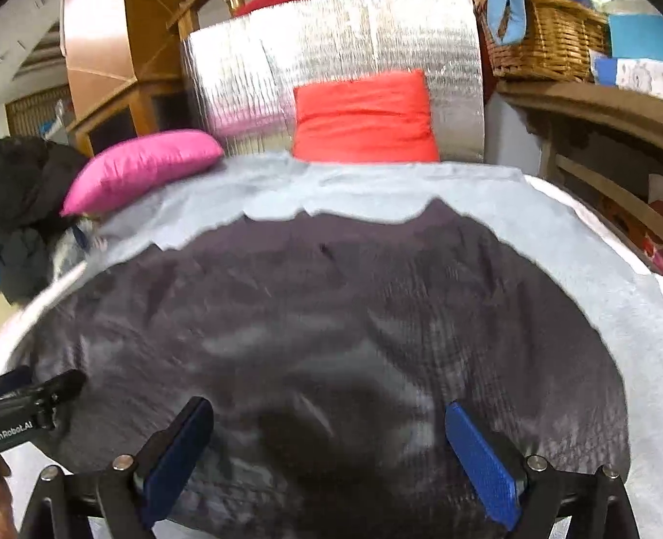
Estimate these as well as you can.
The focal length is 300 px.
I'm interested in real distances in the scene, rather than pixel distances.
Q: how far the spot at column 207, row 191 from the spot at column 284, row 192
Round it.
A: Best guess: 0.16 meters.
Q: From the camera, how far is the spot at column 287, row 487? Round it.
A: Close to 0.12 meters.
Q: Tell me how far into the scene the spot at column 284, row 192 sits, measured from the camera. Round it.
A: The camera is 0.55 meters from the spot at column 284, row 192.
